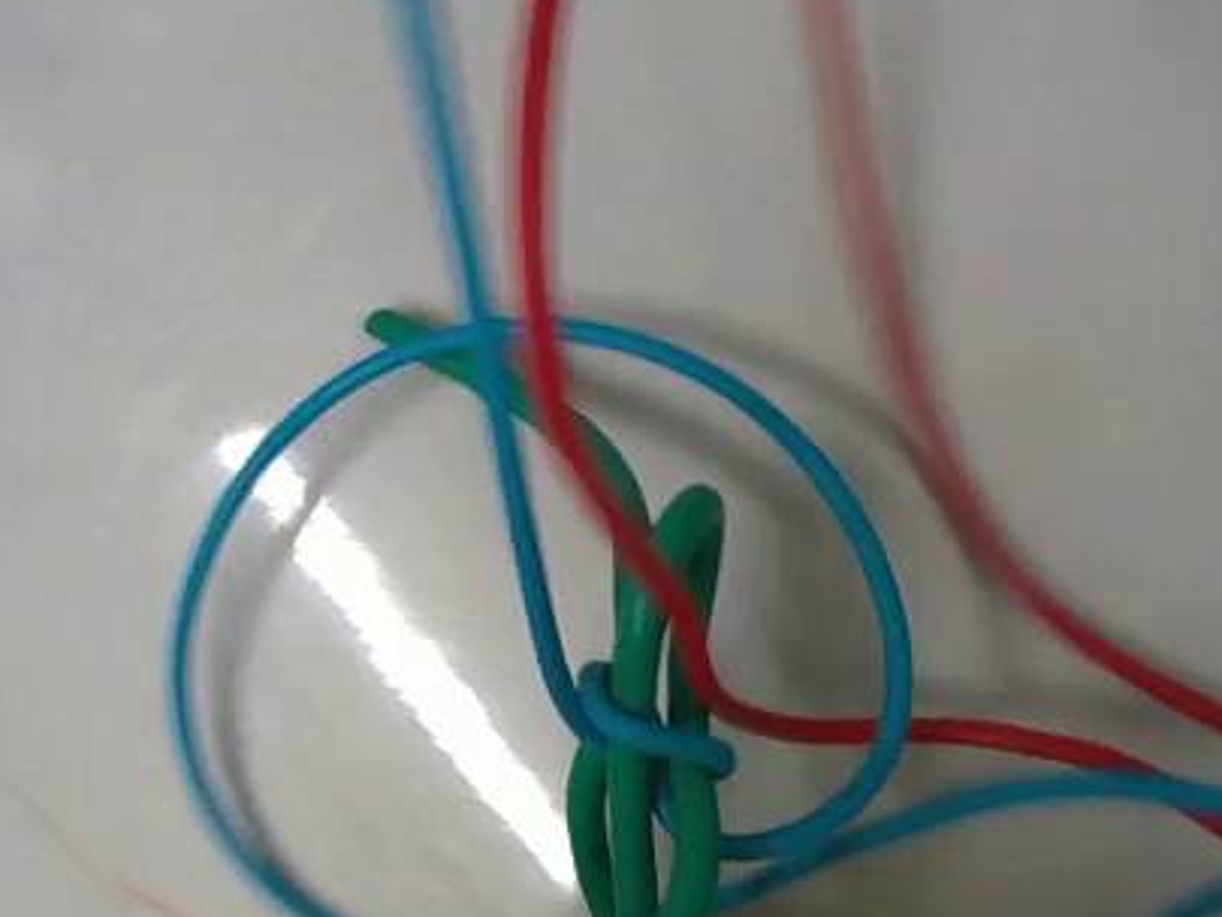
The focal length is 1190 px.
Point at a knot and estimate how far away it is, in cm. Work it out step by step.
Pixel: (644, 734)
Opposite edges: (576, 682), (719, 777)
Size in pixels = √((719 − 576)² + (777 − 682)²) = 172 px
Physical size ≈ 1.2 cm
Depth = focal length × physical size ÷ size in pixels = 1190 × 1.2 ÷ 172 = 8.3 cm
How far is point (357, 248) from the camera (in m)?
0.103
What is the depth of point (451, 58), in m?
0.100
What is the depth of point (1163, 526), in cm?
8.9
